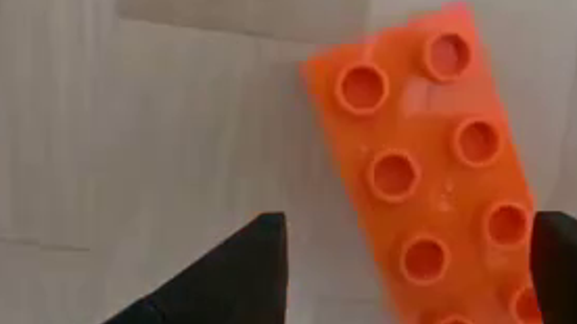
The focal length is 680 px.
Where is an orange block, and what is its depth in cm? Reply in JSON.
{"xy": [435, 191], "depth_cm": 12.4}
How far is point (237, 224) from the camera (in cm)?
13.0
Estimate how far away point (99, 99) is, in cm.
12.4
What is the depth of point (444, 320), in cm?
12.2
